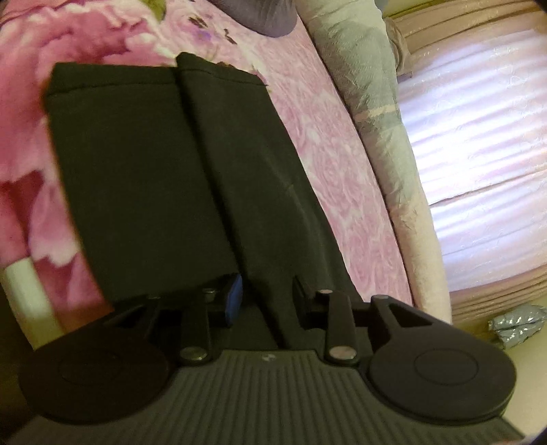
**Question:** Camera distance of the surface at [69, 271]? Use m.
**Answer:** 0.091 m

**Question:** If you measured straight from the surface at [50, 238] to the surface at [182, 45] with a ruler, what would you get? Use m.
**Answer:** 0.189 m

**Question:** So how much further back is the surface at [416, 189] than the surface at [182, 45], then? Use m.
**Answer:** 0.485 m

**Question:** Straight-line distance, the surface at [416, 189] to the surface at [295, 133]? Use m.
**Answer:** 0.533 m

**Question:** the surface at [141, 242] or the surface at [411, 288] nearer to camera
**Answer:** the surface at [141, 242]

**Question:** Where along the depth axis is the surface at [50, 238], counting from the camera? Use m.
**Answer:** 0.086 m

